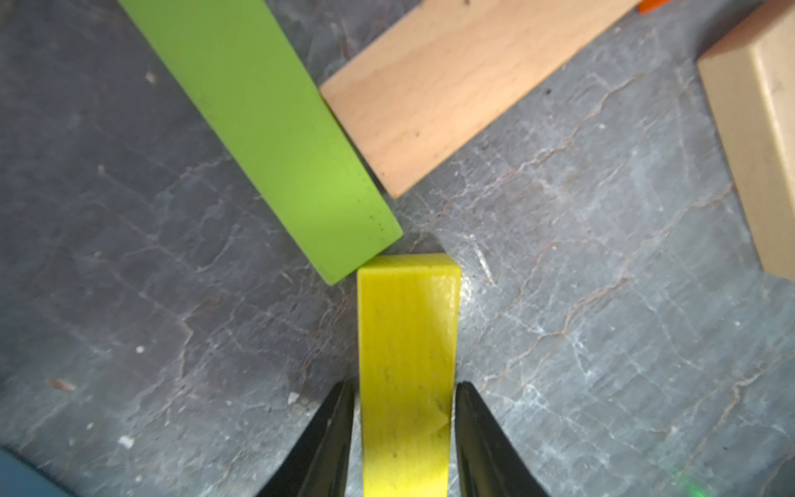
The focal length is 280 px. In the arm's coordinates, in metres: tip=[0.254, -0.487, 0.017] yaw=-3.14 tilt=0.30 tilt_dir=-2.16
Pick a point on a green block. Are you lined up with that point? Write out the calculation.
Green block: at (274, 129)
Where the gripper would land: (401, 397)
Offset right in the image ≈ -0.031 m
Offset up in the image ≈ 0.080 m
Image right, in the arm's axes = (cos(yaw), sin(yaw)) = (cos(-3.14), sin(-3.14)) = (-1.000, -0.002)
Image up, in the arm's axes = (-sin(yaw), cos(yaw)) = (0.002, -1.000)
Move = offset right × image right + offset up × image up = -0.031 × (-1.000, -0.002) + 0.080 × (0.002, -1.000) = (0.031, -0.080) m
New position = tip + move = (0.254, -0.487) + (0.031, -0.080) = (0.285, -0.567) m
Length of the move = √(0.031² + (-0.080)²) = 0.086 m
Lined up (within 0.02 m)? 0.086 ≥ 0.02, so no
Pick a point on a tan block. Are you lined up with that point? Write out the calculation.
Tan block: at (429, 99)
Where the gripper would land: (401, 397)
Offset right in the image ≈ 0.005 m
Offset up in the image ≈ 0.087 m
Image right, in the arm's axes = (cos(yaw), sin(yaw)) = (cos(-3.14), sin(-3.14)) = (-1.000, -0.002)
Image up, in the arm's axes = (-sin(yaw), cos(yaw)) = (0.002, -1.000)
Move = offset right × image right + offset up × image up = 0.005 × (-1.000, -0.002) + 0.087 × (0.002, -1.000) = (-0.005, -0.087) m
New position = tip + move = (0.254, -0.487) + (-0.005, -0.087) = (0.249, -0.574) m
Length of the move = √((-0.005)² + (-0.087)²) = 0.087 m
Lined up (within 0.02 m)? 0.087 ≥ 0.02, so no
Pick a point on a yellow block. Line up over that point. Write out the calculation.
Yellow block: at (406, 344)
Where the gripper would land: (401, 397)
Offset right in the image ≈ -0.001 m
Offset up in the image ≈ 0.026 m
Image right, in the arm's axes = (cos(yaw), sin(yaw)) = (cos(-3.14), sin(-3.14)) = (-1.000, -0.002)
Image up, in the arm's axes = (-sin(yaw), cos(yaw)) = (0.002, -1.000)
Move = offset right × image right + offset up × image up = -0.001 × (-1.000, -0.002) + 0.026 × (0.002, -1.000) = (0.001, -0.026) m
New position = tip + move = (0.254, -0.487) + (0.001, -0.026) = (0.255, -0.513) m
Length of the move = √(0.001² + (-0.026)²) = 0.026 m
Lined up to begin with (within 0.02 m)? 0.026 ≥ 0.02, so no
